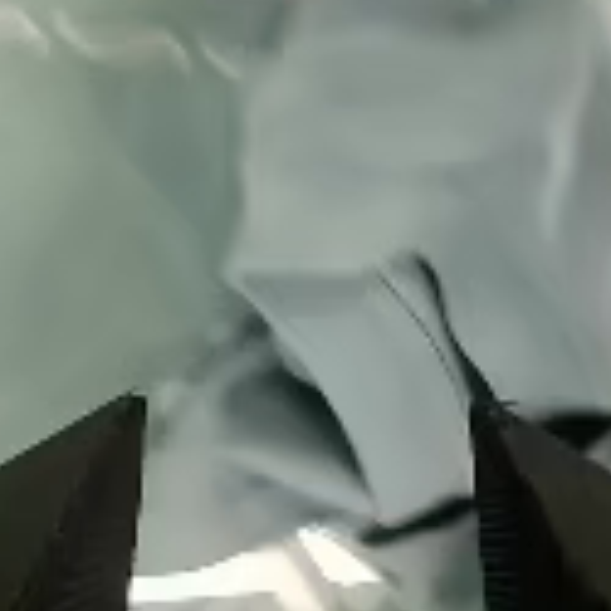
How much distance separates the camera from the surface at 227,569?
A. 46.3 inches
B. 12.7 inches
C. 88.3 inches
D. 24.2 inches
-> B.
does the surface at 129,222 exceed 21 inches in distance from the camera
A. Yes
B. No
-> B.
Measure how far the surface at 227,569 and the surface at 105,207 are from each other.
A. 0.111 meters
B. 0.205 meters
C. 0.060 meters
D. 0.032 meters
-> A.
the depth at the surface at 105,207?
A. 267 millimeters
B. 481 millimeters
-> A.
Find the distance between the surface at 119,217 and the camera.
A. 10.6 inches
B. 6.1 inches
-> A.
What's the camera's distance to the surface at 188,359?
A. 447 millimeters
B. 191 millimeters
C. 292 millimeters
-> C.
